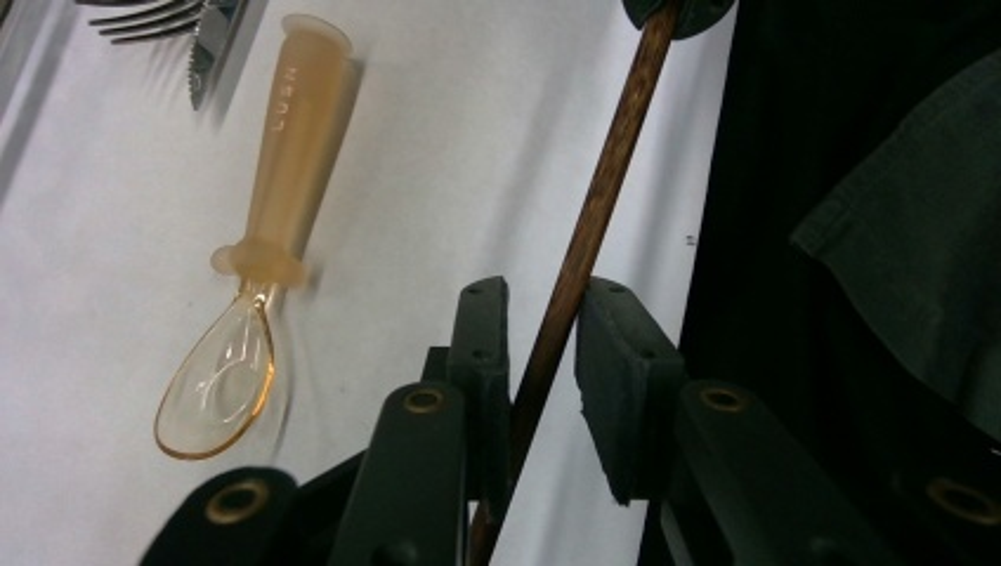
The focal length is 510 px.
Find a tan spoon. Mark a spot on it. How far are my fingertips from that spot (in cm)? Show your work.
Where the fingertips would meet: pixel (543, 317), depth ≈ 11.4 cm
Tan spoon: pixel (213, 402), depth ≈ 14.9 cm
Ahead = object depth - fingertip depth = 14.9 - 11.4 = 3.5 cm
Right of the fingertips ≈ -9.3 cm
Down from the fingertips ≈ 2.7 cm
Total distance = √(ahead² + right² + down²) = √(3.5² + (-9.3)² + 2.7²) = 10.3 cm
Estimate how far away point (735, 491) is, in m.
0.054
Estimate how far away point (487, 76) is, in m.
0.160
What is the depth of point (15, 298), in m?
0.162
